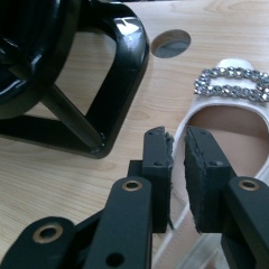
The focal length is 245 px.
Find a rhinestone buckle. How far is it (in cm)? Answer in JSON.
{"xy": [233, 85], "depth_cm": 18.3}
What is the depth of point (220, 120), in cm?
20.4
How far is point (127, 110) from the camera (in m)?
0.25
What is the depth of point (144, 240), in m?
0.05
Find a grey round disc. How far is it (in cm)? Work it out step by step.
Position in the image: (172, 42)
Edges: (151, 43), (189, 43)
Span in pixels = 189 - 151 = 38 px
Physical span ≈ 4.8 cm
Distance = focal length * physical span / span in pixels = 245 * 4.8 / 38 = 30.9 cm
